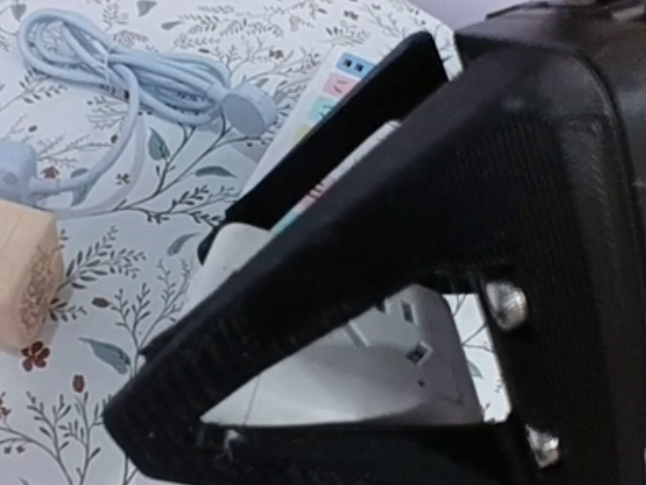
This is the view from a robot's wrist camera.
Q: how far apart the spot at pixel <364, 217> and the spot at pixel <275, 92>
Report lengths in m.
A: 0.410 meters.
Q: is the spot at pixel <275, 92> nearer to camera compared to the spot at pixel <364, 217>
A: No.
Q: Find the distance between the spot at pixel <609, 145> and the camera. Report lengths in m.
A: 0.041 meters.
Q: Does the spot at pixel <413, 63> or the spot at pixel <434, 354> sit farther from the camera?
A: The spot at pixel <413, 63>.
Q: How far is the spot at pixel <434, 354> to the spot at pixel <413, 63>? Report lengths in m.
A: 0.063 meters.
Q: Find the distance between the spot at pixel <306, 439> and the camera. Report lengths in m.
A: 0.078 meters.
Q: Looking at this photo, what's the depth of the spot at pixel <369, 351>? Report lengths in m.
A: 0.088 meters.
